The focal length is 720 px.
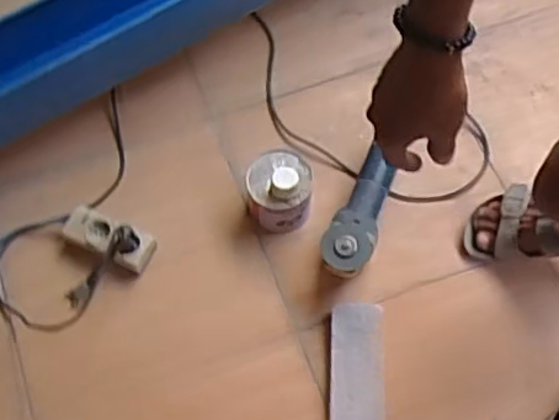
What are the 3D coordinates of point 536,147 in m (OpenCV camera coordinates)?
(0.400, -0.098, 1.132)

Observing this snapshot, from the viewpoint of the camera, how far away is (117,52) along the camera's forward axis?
1.04m

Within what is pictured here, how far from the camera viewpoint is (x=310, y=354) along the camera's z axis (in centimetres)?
102.1

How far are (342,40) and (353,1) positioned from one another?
0.07 metres

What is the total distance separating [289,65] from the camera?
124.9cm

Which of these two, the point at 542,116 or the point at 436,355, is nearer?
the point at 436,355

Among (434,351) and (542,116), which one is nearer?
(434,351)

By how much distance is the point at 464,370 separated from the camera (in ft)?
3.33

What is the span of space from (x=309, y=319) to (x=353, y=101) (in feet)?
1.21

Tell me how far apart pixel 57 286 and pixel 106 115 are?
280 mm

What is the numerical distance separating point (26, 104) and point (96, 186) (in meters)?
0.17

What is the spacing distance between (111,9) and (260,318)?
0.54 metres

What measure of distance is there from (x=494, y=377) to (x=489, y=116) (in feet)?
1.37

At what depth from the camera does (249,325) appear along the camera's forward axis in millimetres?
1021

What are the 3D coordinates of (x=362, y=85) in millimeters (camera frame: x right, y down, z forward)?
(135, -202, 1173)

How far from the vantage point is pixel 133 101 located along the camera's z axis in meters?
1.15

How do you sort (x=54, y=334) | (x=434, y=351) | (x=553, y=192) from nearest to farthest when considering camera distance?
(x=553, y=192)
(x=54, y=334)
(x=434, y=351)

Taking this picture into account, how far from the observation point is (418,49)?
0.52 metres

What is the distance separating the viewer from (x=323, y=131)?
1183 millimetres

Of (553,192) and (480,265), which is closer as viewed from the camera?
(553,192)

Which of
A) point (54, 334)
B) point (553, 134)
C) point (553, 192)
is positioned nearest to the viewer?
point (553, 192)

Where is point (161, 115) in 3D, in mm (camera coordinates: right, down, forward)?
(-192, -155, 1168)

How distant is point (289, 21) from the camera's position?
1.23 meters
